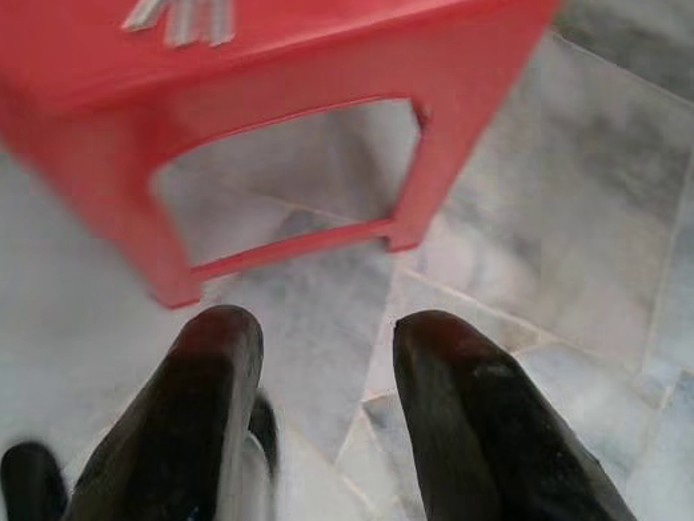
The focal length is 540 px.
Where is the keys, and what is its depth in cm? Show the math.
Pixel: (179, 3)
Edges: (128, 15), (228, 15)
Apparent size = 228 - 128 = 100 px
Physical size: about 3.8 cm
Distance from the camera = focal length * physical size / apparent size = 540 * 3.8 / 100 = 20.5 cm
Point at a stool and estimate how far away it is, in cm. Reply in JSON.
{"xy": [97, 64], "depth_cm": 20.6}
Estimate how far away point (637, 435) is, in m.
0.621
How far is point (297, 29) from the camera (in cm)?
20.6
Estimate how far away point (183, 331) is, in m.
0.094
